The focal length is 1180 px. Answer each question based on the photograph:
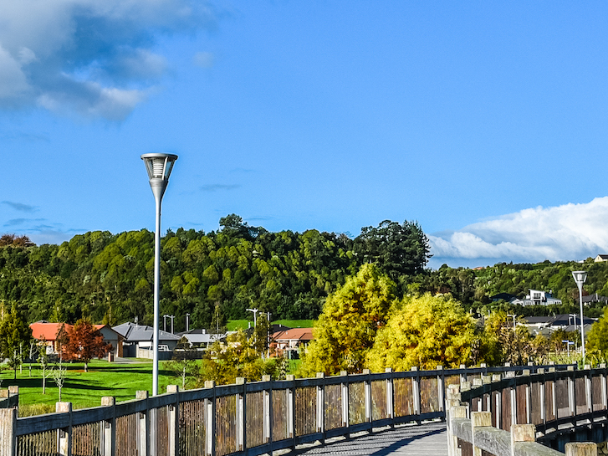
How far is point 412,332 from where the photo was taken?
42.6 metres

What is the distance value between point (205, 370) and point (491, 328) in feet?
56.4

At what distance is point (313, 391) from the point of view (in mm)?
21999

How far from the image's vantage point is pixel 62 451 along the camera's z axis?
10.1 meters

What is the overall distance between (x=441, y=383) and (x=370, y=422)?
4.95 m

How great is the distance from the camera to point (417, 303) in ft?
144

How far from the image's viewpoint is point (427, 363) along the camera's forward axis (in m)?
41.7

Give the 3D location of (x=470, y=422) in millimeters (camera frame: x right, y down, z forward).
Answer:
(1164, 1381, 8750)

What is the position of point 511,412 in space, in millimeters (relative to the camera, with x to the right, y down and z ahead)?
(3498, 3130, 21109)

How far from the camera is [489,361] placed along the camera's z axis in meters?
49.7

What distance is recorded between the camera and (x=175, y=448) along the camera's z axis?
14.4m

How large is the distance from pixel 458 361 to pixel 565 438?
19.7m

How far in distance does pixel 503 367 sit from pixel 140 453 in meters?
17.4

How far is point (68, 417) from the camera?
10290mm

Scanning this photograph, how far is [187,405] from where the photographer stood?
1539cm

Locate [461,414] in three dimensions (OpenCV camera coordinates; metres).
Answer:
(1.18, 1.42, 9.38)
